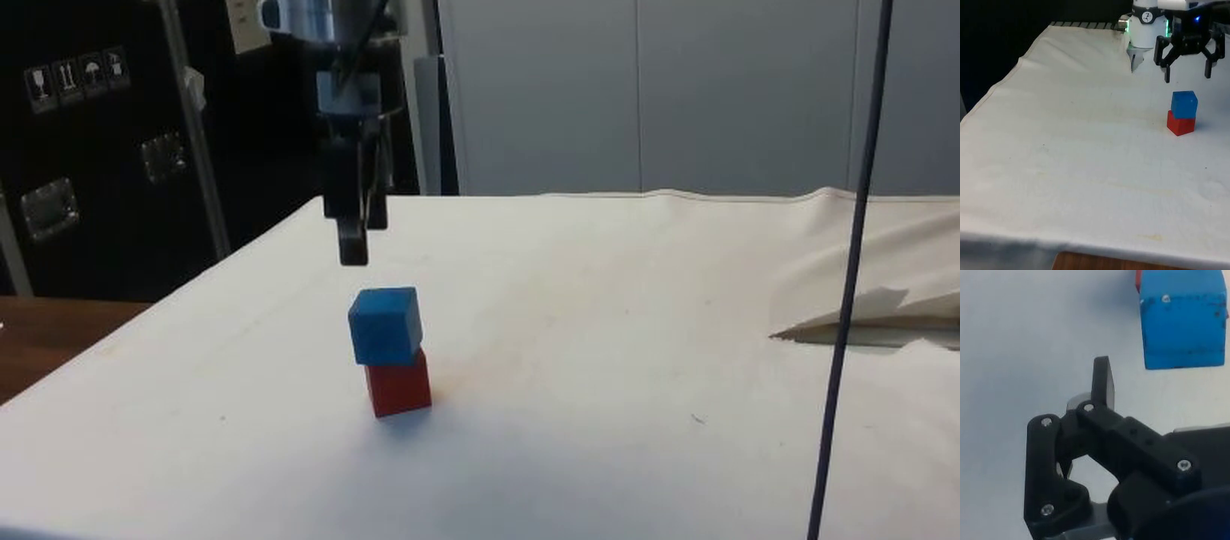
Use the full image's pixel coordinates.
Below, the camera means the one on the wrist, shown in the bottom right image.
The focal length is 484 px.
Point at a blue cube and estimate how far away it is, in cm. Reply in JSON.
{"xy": [1184, 315], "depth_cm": 27.8}
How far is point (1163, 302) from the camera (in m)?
0.273
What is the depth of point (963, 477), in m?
0.501
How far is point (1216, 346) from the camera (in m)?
0.289
